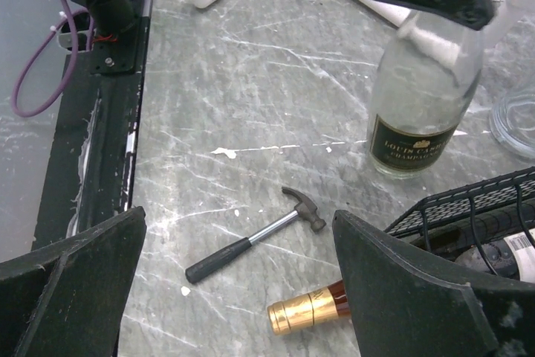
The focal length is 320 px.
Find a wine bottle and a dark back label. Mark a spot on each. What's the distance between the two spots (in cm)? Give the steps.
Wine bottle: at (319, 306), depth ~ 29.7 cm
Dark back label: at (406, 152), depth ~ 31.5 cm
Gap in the image plane ~ 17.0 cm
Depth gap = 31.5 - 29.7 = 1.8 cm
Distance = sqrt(gap in the image plane**2 + depth gap**2) = sqrt(17.0**2 + 1.8**2) = 17.1 cm
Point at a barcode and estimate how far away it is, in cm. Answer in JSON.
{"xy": [520, 242], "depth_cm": 27.8}
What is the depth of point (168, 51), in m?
0.499
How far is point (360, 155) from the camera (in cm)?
40.9
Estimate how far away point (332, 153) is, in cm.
41.3
